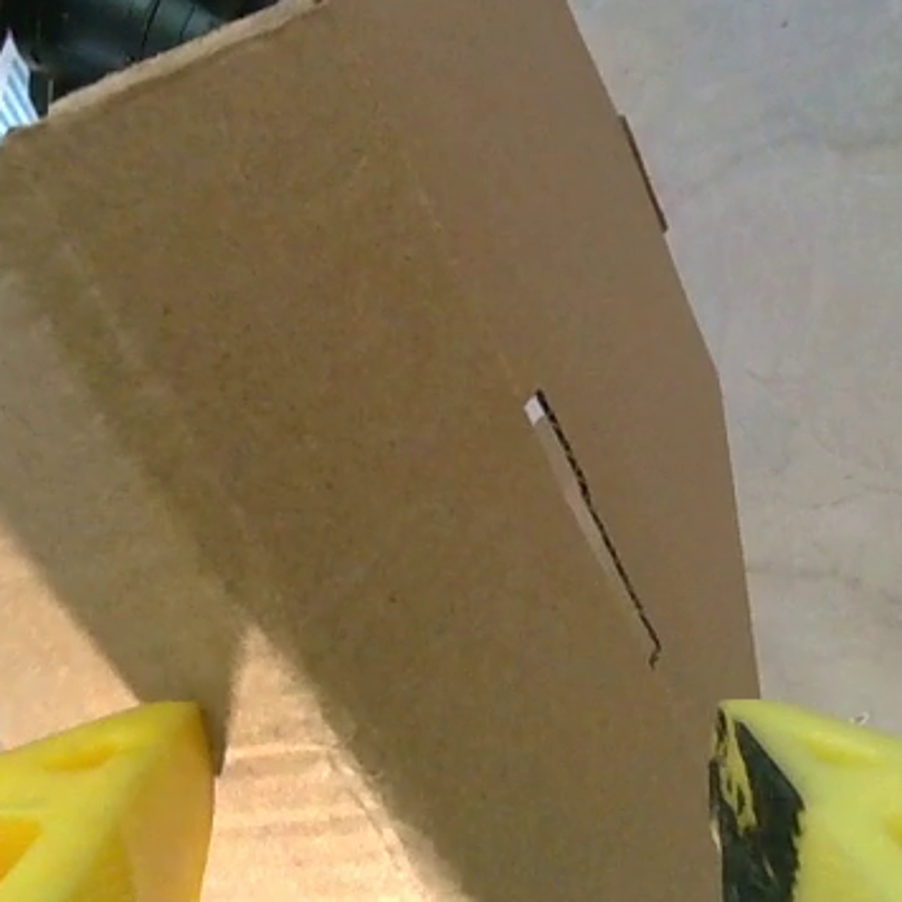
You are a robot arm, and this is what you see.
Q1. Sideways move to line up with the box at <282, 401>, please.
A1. left by 0.6 in

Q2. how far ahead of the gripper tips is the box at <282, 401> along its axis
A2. 0.4 in

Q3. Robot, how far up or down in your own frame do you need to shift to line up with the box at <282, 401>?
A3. up by 1.2 in

